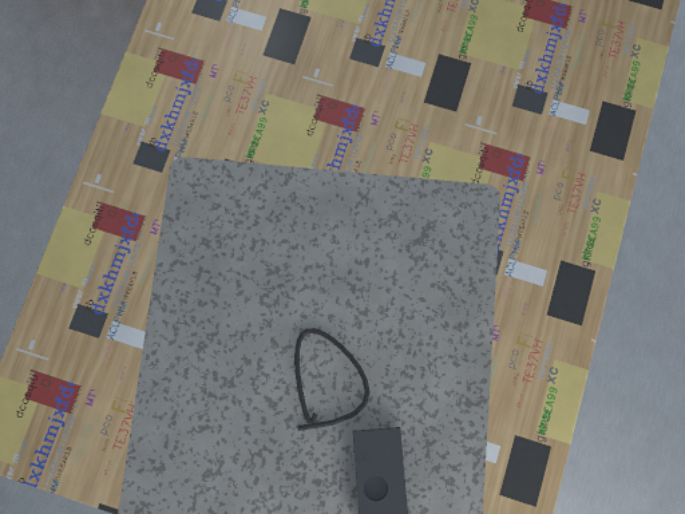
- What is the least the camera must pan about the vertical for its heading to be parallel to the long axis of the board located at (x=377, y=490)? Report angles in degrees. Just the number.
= 3
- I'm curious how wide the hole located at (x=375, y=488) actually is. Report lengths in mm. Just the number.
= 27
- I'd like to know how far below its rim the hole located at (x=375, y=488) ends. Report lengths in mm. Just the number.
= 10
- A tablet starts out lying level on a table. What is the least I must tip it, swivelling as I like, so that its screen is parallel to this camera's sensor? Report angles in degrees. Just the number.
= 12
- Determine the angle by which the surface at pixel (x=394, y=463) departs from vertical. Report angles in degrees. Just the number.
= 90
